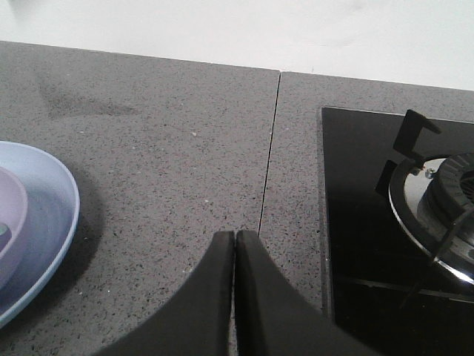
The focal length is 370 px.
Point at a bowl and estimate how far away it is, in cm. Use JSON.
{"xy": [13, 203], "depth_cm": 29.5}
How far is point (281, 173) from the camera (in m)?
0.379
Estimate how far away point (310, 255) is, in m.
0.303
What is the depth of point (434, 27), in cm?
47.8
